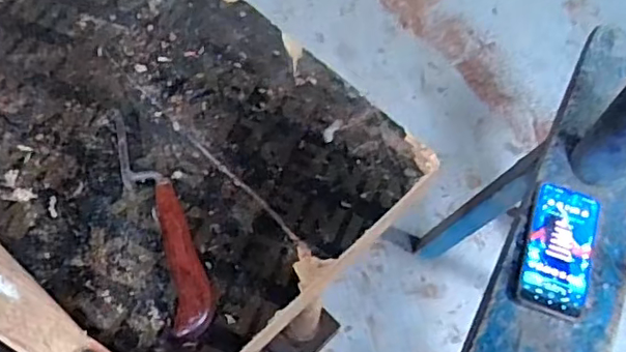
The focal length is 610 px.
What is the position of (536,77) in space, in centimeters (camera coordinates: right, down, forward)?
(52.7, -23.4, 144.2)

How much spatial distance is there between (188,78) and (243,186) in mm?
117

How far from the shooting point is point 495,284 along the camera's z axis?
2.280 feet

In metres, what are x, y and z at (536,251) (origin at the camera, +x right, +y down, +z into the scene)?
(0.258, 0.087, 0.705)

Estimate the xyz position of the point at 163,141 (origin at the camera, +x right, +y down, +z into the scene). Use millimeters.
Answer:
(-122, -28, 498)

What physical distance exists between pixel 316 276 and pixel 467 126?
3.241 feet

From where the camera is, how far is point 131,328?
420 millimetres

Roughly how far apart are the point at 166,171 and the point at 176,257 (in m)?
0.082

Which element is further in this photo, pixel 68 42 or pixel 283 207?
pixel 68 42

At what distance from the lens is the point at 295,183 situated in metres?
0.488

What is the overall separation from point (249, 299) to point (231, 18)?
27.2 centimetres

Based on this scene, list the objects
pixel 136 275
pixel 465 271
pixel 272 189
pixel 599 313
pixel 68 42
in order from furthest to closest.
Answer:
pixel 465 271, pixel 599 313, pixel 68 42, pixel 272 189, pixel 136 275

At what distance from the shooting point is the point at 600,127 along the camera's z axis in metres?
0.709

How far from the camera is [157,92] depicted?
0.520m

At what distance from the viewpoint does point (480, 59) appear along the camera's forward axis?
4.818 ft

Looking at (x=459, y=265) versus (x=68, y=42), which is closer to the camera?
(x=68, y=42)

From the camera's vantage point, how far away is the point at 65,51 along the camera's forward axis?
1.741ft

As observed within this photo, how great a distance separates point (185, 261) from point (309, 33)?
3.719 ft

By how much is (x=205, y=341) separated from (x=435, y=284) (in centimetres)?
83.3

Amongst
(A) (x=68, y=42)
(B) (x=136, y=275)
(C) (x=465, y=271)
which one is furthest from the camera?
(C) (x=465, y=271)

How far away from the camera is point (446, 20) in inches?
59.67

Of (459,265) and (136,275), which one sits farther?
(459,265)

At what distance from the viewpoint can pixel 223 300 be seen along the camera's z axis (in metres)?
0.436
